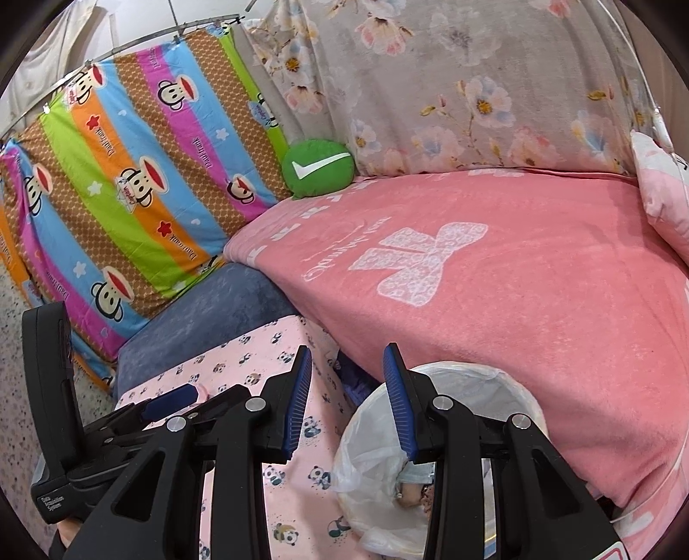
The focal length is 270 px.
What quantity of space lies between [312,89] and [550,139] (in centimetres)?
96.0

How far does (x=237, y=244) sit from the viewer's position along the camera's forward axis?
1.04 metres

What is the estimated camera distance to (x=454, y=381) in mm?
329

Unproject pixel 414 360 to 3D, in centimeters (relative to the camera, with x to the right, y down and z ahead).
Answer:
(10.8, 11.1, 40.2)

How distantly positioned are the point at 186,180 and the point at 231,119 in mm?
352

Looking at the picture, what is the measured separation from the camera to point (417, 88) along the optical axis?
0.68 m

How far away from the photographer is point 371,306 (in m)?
0.44

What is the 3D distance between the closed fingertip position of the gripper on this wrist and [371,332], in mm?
341

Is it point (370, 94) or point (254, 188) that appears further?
point (254, 188)

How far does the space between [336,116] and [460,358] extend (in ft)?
3.67

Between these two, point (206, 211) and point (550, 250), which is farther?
point (206, 211)

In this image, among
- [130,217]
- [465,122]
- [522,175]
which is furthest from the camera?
[130,217]

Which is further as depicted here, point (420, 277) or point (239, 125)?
point (239, 125)

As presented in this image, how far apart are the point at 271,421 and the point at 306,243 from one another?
719mm

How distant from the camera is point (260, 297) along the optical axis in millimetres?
852

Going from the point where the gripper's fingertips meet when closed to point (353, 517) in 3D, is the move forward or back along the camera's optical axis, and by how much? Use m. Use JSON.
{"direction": "forward", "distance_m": 0.073}

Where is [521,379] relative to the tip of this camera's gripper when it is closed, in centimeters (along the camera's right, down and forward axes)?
(20.4, 6.8, 12.3)

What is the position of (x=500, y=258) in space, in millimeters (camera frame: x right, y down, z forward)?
(268, -56, 406)

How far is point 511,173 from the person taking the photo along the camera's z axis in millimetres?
654

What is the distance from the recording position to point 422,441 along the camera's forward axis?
6.6 centimetres

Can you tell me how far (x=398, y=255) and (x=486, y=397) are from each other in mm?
324

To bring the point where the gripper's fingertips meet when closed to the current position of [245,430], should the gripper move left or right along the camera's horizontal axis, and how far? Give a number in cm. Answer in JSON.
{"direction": "left", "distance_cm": 3.0}

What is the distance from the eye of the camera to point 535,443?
55 millimetres

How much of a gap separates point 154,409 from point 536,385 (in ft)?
1.26

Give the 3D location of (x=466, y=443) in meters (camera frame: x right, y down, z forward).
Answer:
(0.034, 0.043, 0.061)

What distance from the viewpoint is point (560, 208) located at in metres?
0.43

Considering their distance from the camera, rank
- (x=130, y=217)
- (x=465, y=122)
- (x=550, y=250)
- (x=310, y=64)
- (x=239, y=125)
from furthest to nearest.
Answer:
(x=239, y=125) → (x=310, y=64) → (x=130, y=217) → (x=465, y=122) → (x=550, y=250)
